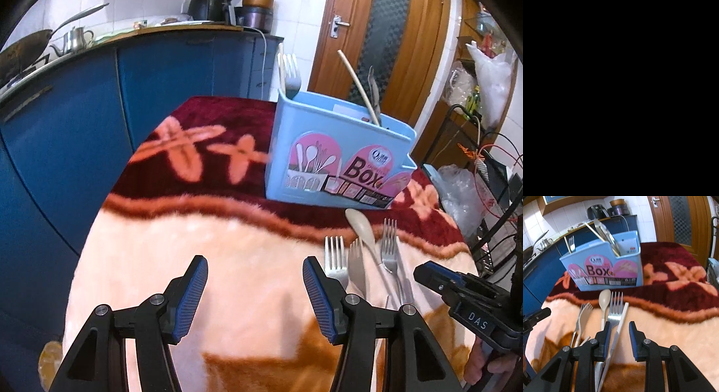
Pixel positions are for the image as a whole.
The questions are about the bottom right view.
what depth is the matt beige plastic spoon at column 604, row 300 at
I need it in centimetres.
19.3 centimetres.

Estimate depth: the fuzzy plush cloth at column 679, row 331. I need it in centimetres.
Looks like 11.4 centimetres.

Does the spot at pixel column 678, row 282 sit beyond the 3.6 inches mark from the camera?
Yes

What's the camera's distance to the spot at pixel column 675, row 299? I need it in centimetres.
Roughly 15.5 centimetres.

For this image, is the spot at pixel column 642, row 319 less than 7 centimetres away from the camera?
No

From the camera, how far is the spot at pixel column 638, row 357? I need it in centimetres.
6.3 centimetres, roughly.

